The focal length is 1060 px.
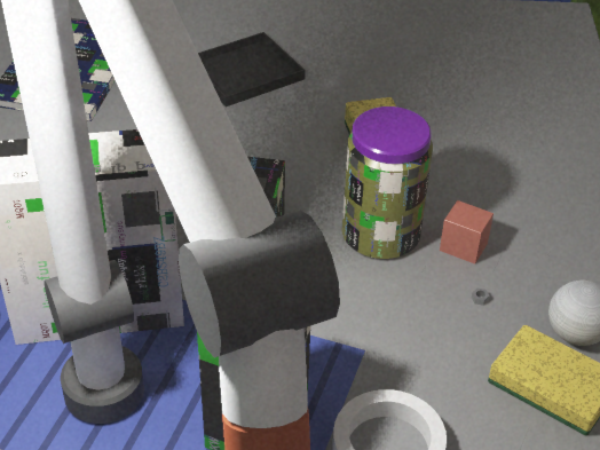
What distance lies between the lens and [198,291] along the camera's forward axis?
0.517 m

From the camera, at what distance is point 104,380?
0.977 metres

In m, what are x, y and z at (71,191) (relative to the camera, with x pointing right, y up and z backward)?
(-0.178, 0.026, -0.826)

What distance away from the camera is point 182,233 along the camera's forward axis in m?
1.194

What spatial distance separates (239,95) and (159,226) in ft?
1.378

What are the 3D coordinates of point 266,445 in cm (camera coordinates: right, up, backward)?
(-1.7, -11.2, -53.4)

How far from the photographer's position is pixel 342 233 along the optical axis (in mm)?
1186

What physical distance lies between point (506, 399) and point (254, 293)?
0.590m

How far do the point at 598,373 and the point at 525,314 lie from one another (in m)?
0.116

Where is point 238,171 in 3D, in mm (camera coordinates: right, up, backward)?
(-31, 27, -529)

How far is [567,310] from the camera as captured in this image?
41.22 inches

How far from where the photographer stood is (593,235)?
3.961 ft

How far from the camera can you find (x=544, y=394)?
3.295ft

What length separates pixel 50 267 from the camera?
1.003 meters

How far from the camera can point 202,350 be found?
2.898ft
